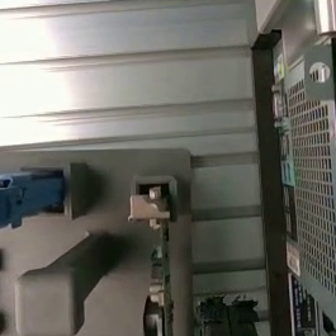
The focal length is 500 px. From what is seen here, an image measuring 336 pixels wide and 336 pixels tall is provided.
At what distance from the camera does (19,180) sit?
25.3 cm

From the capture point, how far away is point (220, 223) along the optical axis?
0.371 m

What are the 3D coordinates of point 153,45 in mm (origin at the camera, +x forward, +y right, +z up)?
(371, -11, 91)

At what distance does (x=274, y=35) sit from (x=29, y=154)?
0.194m

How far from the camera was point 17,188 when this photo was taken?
24.1 cm

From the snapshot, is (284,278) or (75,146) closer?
(284,278)

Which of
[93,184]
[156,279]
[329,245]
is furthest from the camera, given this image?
[93,184]

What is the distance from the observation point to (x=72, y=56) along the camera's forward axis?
1.228ft

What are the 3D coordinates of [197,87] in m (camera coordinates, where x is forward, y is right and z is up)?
(0.369, 0.022, 0.060)

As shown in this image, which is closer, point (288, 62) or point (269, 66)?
point (288, 62)

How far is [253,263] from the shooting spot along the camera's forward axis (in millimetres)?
370

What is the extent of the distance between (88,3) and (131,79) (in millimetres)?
64

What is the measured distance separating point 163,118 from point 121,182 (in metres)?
0.057

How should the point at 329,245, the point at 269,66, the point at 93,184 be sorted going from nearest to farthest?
the point at 329,245
the point at 269,66
the point at 93,184

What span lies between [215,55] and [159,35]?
0.045 m

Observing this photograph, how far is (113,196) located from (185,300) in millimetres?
94

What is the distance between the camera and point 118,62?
37.3cm

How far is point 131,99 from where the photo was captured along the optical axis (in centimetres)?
37.3

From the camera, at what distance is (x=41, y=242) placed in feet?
1.224

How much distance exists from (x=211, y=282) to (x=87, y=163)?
128 millimetres

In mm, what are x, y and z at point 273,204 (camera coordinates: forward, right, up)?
(353, 75, -26)

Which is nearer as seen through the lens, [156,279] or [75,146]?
[156,279]

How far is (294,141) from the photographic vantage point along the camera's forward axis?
301 millimetres
